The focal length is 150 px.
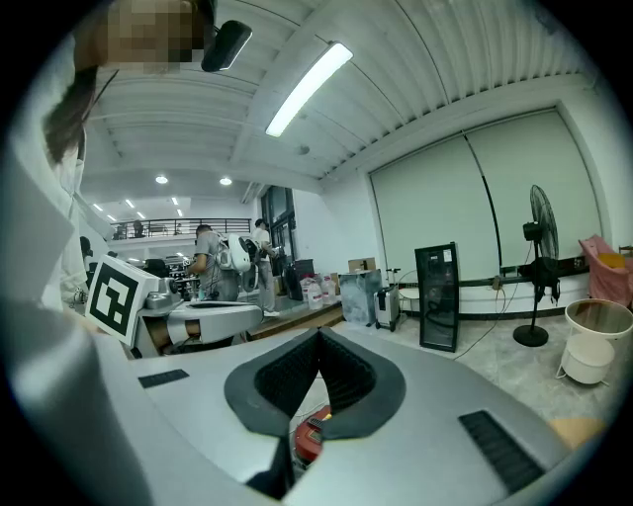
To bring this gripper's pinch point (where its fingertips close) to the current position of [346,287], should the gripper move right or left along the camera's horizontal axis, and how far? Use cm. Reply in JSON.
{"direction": "right", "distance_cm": 43.5}

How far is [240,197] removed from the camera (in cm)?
709.7

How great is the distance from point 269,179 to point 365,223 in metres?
1.95

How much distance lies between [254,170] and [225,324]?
9.346 feet

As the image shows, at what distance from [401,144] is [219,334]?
2.87m

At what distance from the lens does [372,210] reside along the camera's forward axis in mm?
2478

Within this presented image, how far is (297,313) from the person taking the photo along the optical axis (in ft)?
8.12

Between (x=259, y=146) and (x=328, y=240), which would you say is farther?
(x=328, y=240)

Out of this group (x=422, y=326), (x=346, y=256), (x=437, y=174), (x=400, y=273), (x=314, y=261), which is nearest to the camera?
(x=422, y=326)

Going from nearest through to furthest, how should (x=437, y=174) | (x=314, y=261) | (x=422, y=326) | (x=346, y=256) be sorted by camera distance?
1. (x=422, y=326)
2. (x=437, y=174)
3. (x=346, y=256)
4. (x=314, y=261)

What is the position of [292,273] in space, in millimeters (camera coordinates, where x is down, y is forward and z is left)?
(403, 3229, 606)

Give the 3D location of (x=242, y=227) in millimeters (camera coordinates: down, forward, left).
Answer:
(-1416, 7160, 3992)

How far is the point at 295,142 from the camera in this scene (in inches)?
78.67

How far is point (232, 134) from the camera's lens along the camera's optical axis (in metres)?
1.57

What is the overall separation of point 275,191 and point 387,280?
570.0 cm

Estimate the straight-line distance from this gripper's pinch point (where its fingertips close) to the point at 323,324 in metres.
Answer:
2.30

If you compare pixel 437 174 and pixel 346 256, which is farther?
pixel 346 256

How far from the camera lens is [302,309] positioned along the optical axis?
8.656 feet

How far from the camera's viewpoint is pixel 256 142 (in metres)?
1.82

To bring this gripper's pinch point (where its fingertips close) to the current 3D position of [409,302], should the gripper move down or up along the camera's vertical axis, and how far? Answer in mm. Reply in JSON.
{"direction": "down", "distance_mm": 684}

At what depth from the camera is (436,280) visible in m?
1.17

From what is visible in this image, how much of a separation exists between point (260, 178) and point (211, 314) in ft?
9.43

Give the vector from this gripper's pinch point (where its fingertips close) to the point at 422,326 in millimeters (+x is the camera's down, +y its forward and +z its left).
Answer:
(691, 1172, -1075)

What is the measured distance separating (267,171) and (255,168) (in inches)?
8.92

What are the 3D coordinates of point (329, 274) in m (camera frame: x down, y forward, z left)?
(0.432, 3.306, -0.225)

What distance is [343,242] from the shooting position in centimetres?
300.9

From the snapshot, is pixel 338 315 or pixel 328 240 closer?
pixel 338 315
